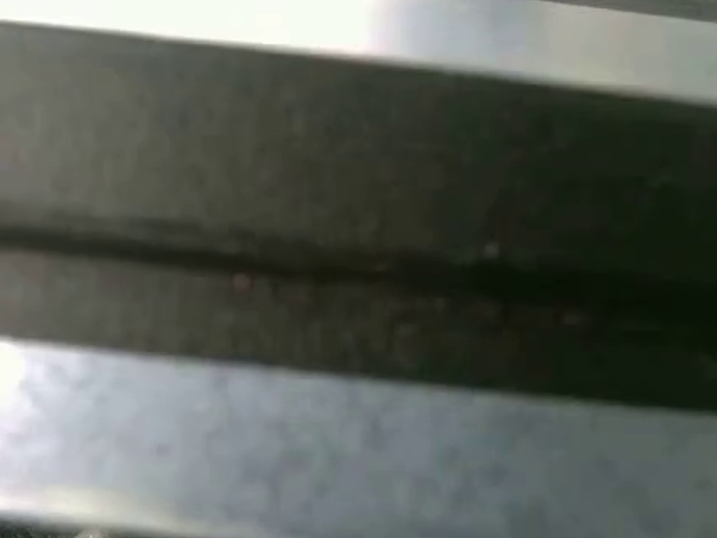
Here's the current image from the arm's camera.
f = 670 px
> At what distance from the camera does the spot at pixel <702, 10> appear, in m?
0.22 m
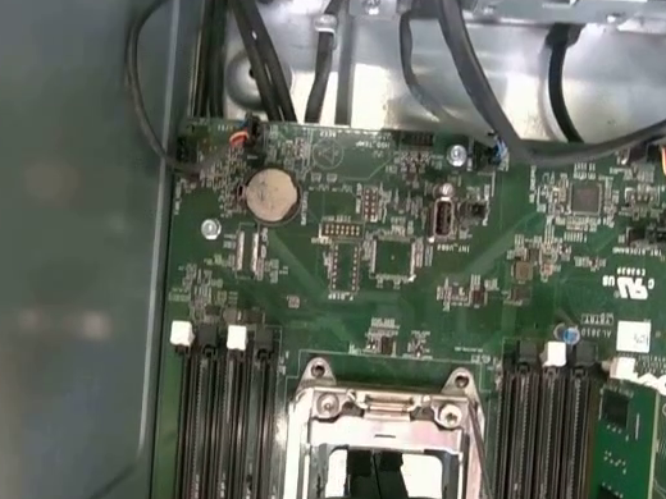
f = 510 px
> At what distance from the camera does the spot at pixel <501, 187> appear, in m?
0.20 m
